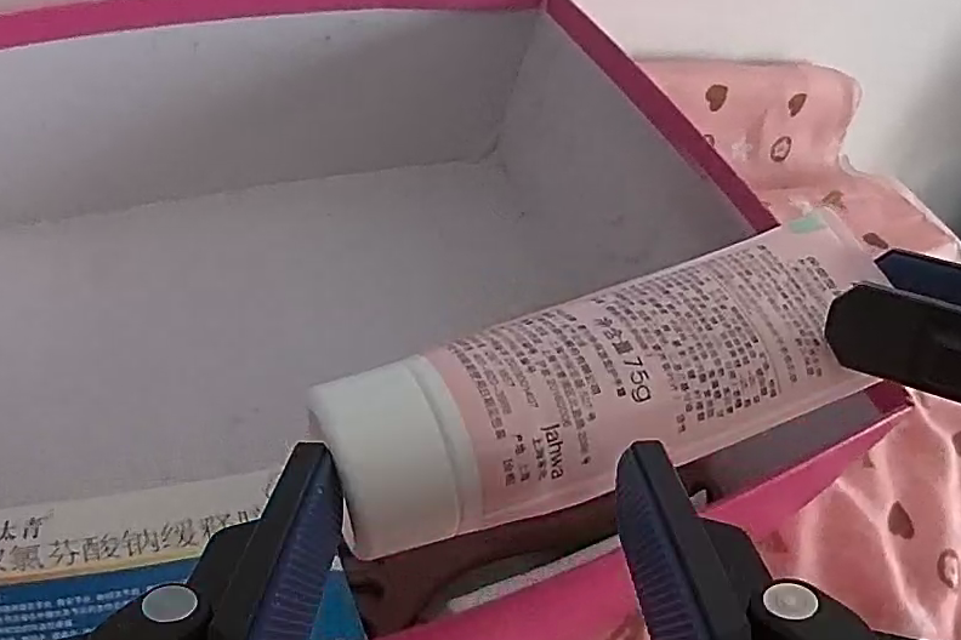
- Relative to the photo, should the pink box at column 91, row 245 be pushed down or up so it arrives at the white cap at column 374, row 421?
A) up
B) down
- B) down
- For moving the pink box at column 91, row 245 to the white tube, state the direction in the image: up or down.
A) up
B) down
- B) down
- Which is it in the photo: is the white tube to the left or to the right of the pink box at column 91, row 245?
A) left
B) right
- B) right
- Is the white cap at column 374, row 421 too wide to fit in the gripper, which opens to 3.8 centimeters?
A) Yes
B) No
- B) No
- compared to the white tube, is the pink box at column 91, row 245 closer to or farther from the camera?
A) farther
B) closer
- A) farther
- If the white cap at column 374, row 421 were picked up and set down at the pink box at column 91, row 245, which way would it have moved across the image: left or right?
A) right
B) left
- B) left
